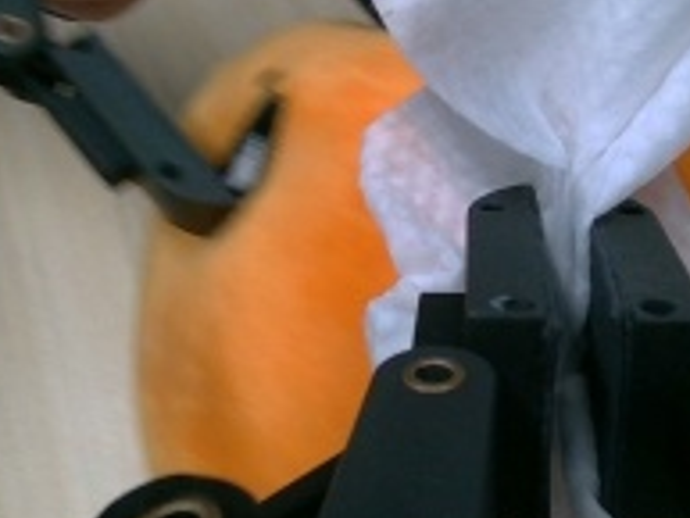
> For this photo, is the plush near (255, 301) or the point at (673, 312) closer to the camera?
point at (673, 312)
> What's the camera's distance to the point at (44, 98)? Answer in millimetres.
143
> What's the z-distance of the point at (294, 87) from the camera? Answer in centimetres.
13.0
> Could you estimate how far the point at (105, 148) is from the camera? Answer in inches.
5.5
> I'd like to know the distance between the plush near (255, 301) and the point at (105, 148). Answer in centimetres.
4.9
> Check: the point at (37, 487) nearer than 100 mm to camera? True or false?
False
